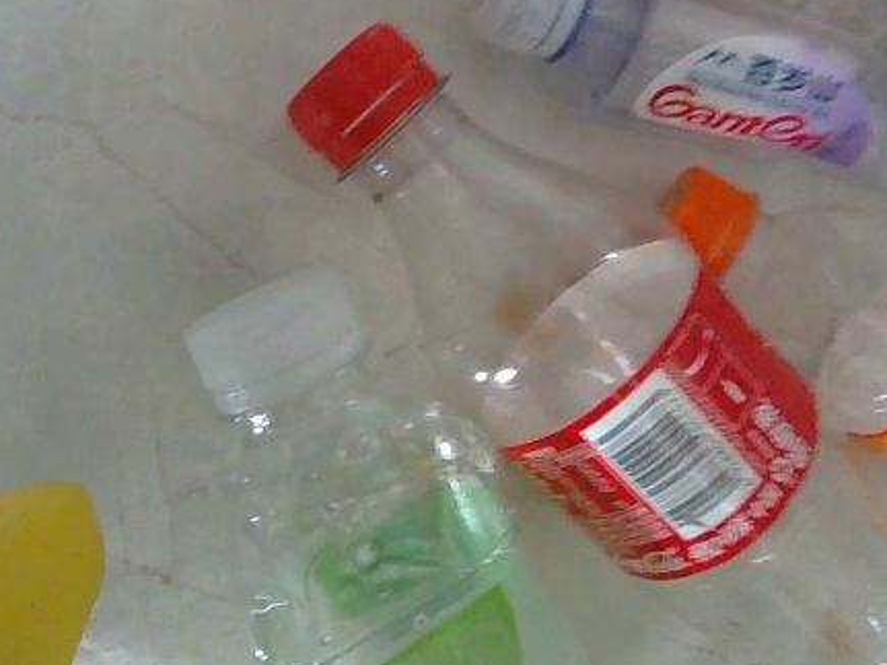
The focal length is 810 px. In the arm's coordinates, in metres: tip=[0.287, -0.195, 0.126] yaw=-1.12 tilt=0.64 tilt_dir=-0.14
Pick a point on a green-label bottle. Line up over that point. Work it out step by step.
Green-label bottle: pixel (365, 548)
Going straight down, the gripper lands at: (325, 392)
Error right in the picture ≈ 0.000 m
Error up in the picture ≈ -0.025 m
Picture right, in the arm's axes = (cos(yaw), sin(yaw)) = (cos(-1.12), sin(-1.12)) = (0.436, -0.900)
Picture up, in the arm's axes = (-sin(yaw), cos(yaw)) = (0.900, 0.436)
Move = error right × picture right + error up × picture up = 0.000 × (0.436, -0.900) + (-0.025) × (0.900, 0.436) = (-0.023, -0.011) m
Target = tip + move = (0.287, -0.195) + (-0.023, -0.011) = (0.264, -0.206) m
Length of the move = √((-0.023)² + (-0.011)²) = 0.025 m
Lined up already (within 0.02 m)? 0.025 ≥ 0.02, so no
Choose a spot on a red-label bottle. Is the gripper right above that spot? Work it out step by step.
Red-label bottle: pixel (663, 433)
Going straight down, the gripper lands at: (325, 392)
Error right in the picture ≈ 0.052 m
Error up in the picture ≈ -0.002 m
Picture right, in the arm's axes = (cos(yaw), sin(yaw)) = (cos(-1.12), sin(-1.12)) = (0.436, -0.900)
Picture up, in the arm's axes = (-sin(yaw), cos(yaw)) = (0.900, 0.436)
Move = error right × picture right + error up × picture up = 0.052 × (0.436, -0.900) + (-0.002) × (0.900, 0.436) = (0.021, -0.048) m
Target = tip + move = (0.287, -0.195) + (0.021, -0.048) = (0.308, -0.243) m
Length of the move = √(0.021² + (-0.048)²) = 0.052 m
Lined up (within 0.02 m)? 0.052 ≥ 0.02, so no
